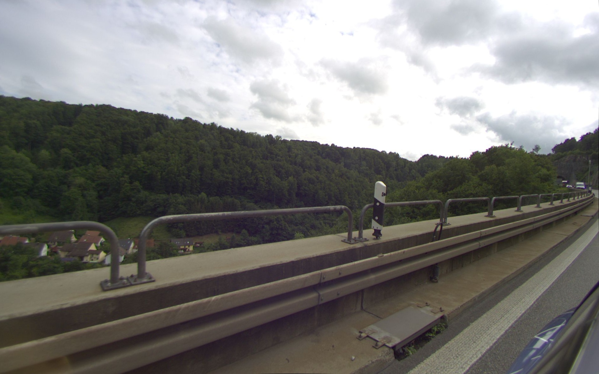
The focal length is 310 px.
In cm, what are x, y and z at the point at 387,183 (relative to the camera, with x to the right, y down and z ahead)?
(110, 0, 368)

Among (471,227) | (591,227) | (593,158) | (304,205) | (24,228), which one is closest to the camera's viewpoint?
(24,228)

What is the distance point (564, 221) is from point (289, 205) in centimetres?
1386

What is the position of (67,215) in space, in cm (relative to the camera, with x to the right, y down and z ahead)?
(-126, 17, 171)

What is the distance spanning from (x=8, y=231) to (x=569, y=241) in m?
11.2

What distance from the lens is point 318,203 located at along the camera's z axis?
300 centimetres

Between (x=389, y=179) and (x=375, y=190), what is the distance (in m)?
0.22

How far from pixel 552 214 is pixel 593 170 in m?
37.4

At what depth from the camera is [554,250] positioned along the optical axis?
7.21 metres

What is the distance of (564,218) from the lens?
11.9m

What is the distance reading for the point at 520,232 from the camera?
6946 millimetres

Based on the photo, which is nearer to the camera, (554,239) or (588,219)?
(554,239)

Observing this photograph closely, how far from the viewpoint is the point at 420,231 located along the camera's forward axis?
80.0 m

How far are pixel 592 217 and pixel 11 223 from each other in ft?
64.7

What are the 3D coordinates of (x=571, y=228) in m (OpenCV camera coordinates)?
(8.94, 1.42, 10.05)

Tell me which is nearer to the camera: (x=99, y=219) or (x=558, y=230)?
(x=99, y=219)

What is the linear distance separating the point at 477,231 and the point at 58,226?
5.59 m

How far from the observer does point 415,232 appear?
261ft

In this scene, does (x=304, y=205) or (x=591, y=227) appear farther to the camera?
(x=591, y=227)

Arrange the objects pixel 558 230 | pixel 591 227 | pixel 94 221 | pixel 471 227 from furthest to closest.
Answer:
pixel 591 227 → pixel 558 230 → pixel 471 227 → pixel 94 221

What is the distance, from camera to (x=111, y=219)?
1.91m

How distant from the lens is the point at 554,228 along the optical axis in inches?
387

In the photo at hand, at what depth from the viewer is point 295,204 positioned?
280cm
